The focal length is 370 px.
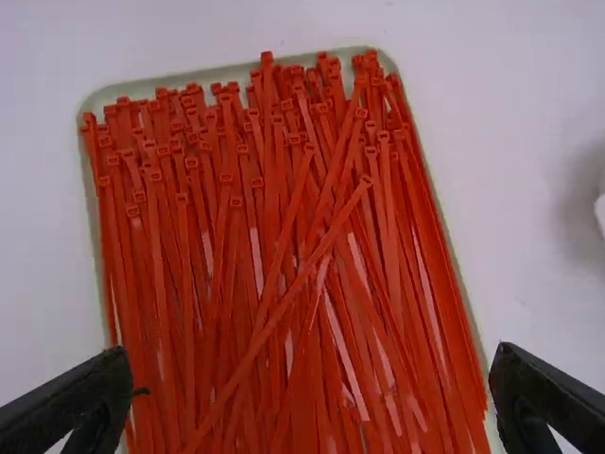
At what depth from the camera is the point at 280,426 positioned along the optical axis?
0.247 m

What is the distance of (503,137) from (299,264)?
21.4 cm

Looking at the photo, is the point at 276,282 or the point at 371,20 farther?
the point at 371,20

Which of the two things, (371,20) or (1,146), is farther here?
(371,20)

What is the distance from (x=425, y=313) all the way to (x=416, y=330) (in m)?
0.015

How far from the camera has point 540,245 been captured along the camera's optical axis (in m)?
0.305

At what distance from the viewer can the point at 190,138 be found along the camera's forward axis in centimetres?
27.7

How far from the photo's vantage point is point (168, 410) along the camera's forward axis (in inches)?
9.70

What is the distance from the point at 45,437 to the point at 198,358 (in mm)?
199

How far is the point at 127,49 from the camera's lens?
1.010 ft

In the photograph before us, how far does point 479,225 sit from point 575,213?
0.290 feet

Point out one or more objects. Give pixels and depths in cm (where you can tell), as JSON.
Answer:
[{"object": "tray", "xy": [90, 99], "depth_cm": 28.9}, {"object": "cable ties", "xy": [284, 274]}]

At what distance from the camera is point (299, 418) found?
9.85 inches

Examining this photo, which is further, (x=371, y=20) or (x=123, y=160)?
(x=371, y=20)

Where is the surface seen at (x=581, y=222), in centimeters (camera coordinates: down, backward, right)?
(-0.7, -31.2, 23.2)

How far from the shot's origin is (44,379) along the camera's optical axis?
0.251 meters

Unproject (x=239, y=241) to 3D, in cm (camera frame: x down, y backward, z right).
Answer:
(0.8, -26.6, -5.1)

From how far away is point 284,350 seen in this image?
0.842 feet
